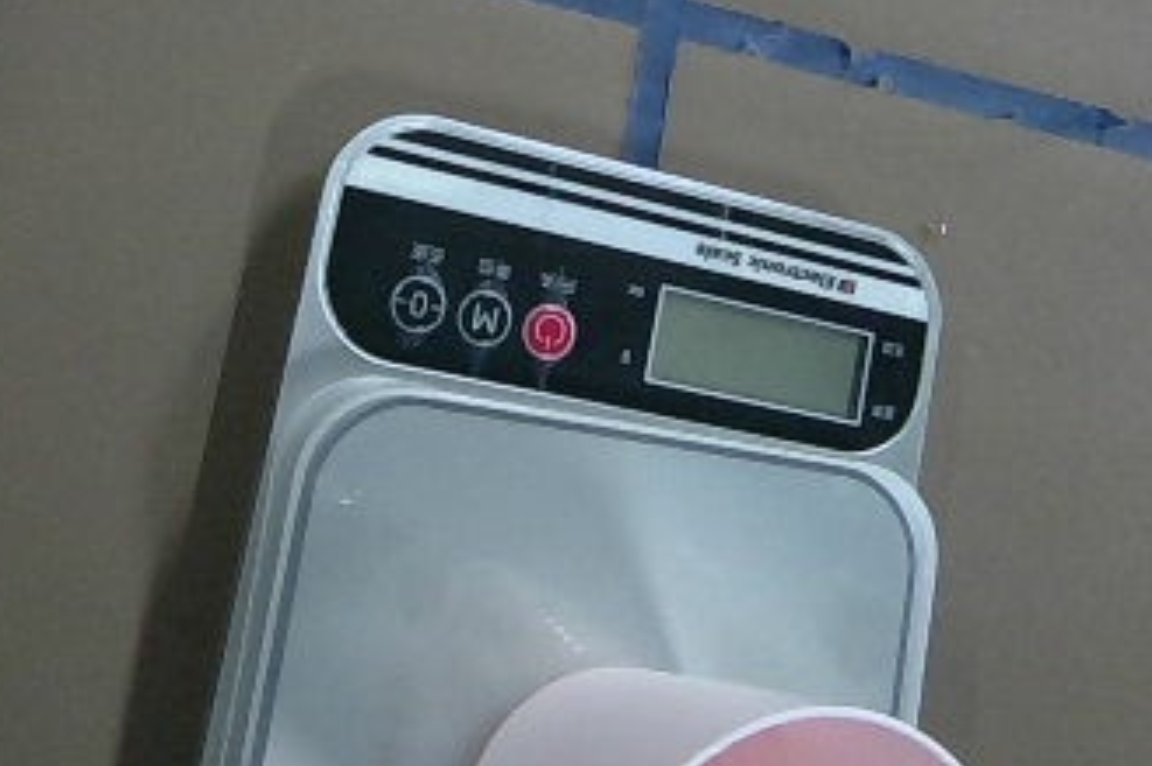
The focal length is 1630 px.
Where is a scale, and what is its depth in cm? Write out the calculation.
Pixel: (607, 407)
Edges: (249, 544), (919, 690)
Apparent span = sqrt((919 - 249)^2 + (690 - 544)^2) = 686 px
True span ≈ 14.6 cm
Distance from the camera = focal length * true span / apparent span = 1630 * 14.6 / 686 = 34.7 cm
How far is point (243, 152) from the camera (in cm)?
33.6
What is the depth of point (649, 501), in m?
0.33
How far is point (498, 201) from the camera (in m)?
0.34
